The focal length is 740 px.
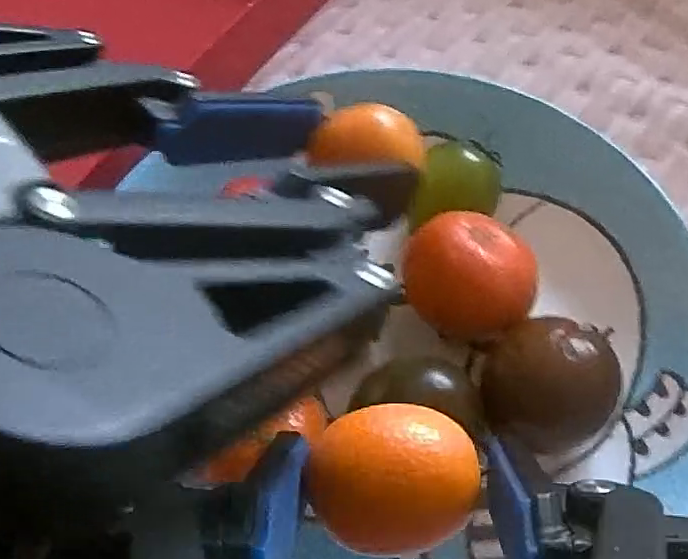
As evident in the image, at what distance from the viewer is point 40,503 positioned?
0.08 m

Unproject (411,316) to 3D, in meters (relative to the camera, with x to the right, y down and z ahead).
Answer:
(0.021, 0.012, 0.235)

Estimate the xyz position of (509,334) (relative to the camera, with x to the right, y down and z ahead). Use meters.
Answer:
(0.046, 0.015, 0.205)

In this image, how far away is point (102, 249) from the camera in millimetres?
105

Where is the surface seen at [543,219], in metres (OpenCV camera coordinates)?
(0.068, -0.021, 0.249)

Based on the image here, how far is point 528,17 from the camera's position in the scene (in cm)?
30.2

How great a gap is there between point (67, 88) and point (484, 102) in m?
0.15

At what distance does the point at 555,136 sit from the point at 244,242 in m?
0.15

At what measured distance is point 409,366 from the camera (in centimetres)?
19.7

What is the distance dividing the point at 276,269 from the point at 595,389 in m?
0.11

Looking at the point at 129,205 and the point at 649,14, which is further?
the point at 649,14

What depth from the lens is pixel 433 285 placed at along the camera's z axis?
0.709ft

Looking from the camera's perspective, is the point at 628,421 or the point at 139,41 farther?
the point at 139,41

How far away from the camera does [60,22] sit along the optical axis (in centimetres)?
32.3

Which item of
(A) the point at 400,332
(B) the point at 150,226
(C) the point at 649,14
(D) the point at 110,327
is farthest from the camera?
(C) the point at 649,14

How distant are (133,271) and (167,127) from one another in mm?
72

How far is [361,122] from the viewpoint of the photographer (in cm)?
20.1

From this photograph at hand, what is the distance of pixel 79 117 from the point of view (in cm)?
15.4

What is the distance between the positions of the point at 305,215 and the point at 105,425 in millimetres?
70

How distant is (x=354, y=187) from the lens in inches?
6.76

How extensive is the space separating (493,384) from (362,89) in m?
0.12

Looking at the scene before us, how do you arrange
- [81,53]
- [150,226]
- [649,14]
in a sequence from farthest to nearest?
1. [649,14]
2. [81,53]
3. [150,226]
